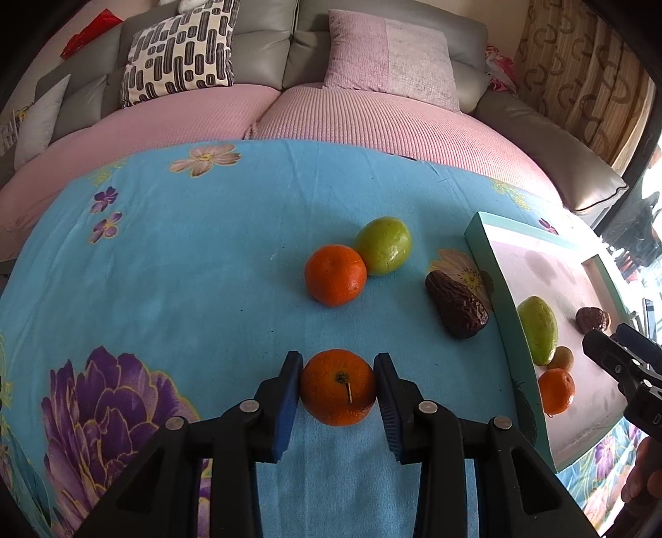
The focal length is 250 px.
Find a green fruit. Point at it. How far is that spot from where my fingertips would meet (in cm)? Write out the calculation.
Where the fingertips would meet: at (334, 358), depth ≈ 13.1 cm
Green fruit: at (382, 243), depth ≈ 16.5 cm
Ahead = object depth - fingertip depth = 16.5 - 13.1 = 3.4 cm
Right of the fingertips ≈ 3.2 cm
Down from the fingertips ≈ -6.7 cm
Straight-line distance = √(ahead² + right² + down²) = √(3.4² + 3.2² + (-6.7)²) = 8.2 cm
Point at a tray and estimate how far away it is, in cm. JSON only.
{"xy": [527, 260], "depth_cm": 22.6}
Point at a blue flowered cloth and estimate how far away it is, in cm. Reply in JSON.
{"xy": [152, 297], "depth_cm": 14.5}
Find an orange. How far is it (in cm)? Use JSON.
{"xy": [339, 385], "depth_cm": 9.8}
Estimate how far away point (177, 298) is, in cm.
14.9
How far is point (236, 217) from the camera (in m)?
0.20
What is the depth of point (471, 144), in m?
0.40
